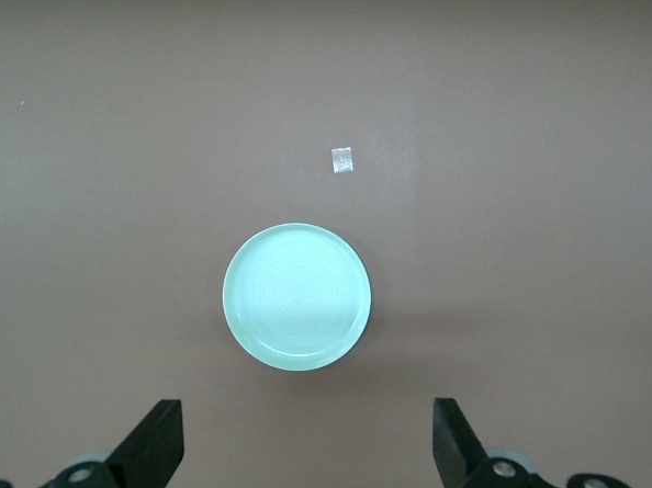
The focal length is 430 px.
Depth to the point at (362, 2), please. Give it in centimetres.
51.5 cm.
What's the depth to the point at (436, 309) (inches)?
Close to 21.1 in.
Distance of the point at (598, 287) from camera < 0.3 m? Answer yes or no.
no
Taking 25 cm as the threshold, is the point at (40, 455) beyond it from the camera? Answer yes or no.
yes
